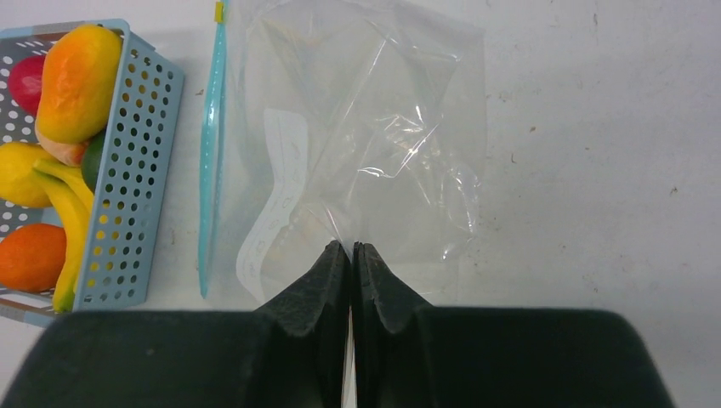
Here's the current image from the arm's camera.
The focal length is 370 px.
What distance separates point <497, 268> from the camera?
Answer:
11.5 inches
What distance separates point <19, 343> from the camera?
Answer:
18.0 inches
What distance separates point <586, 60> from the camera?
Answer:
11.5 inches
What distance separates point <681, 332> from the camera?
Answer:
9.9 inches
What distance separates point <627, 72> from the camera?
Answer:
11.1 inches
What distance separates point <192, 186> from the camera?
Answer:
15.8 inches
